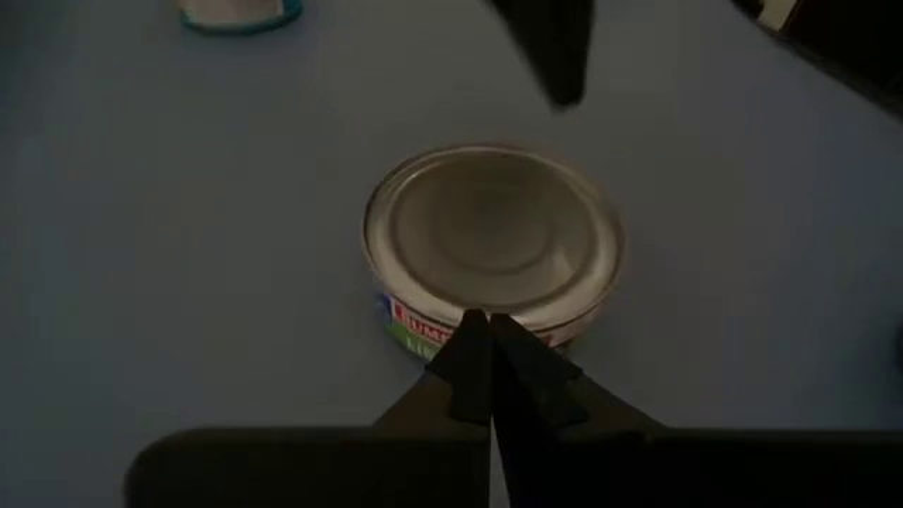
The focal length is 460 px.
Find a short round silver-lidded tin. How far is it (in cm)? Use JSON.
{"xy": [494, 233], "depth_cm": 14.9}
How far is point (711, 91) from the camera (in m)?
0.273
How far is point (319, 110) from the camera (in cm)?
24.6
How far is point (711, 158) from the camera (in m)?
0.231
